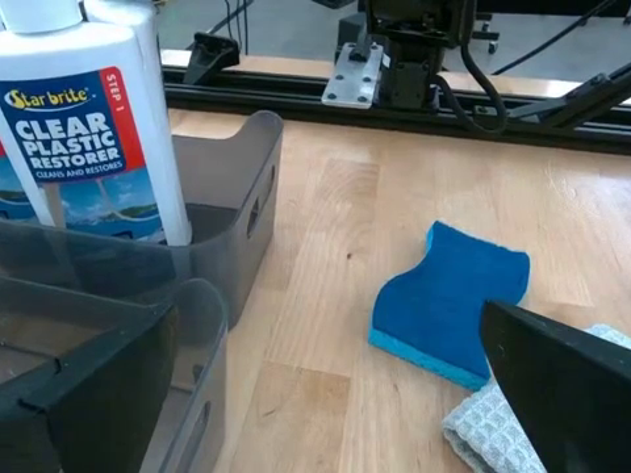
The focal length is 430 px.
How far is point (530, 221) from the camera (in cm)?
32.2
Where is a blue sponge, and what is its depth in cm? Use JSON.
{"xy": [472, 271], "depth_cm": 26.1}
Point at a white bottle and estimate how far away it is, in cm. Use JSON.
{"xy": [66, 90], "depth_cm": 16.7}
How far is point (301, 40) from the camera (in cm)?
301.2
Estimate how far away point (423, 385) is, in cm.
22.2
